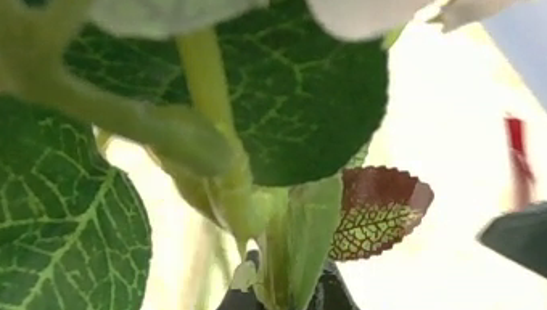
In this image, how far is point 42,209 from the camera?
0.107 m

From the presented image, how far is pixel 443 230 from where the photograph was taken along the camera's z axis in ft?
2.065

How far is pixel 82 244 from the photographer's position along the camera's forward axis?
11.3 cm

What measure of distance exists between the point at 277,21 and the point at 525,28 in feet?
2.676

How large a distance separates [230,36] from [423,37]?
0.688 metres

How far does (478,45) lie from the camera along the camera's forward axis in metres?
0.775

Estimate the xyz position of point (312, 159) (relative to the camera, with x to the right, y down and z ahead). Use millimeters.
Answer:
(5, 1, 94)

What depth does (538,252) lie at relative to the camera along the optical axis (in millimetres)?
277

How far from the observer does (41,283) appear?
0.109m

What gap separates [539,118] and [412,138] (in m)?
0.198

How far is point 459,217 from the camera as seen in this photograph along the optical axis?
2.122 ft

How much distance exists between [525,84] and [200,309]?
0.489 metres

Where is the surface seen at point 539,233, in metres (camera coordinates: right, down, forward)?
(0.106, 0.031, 0.272)

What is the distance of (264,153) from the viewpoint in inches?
3.62

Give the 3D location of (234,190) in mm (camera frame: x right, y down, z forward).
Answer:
(-5, 5, 97)

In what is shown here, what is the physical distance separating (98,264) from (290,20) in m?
0.061

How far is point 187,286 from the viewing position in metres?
0.485
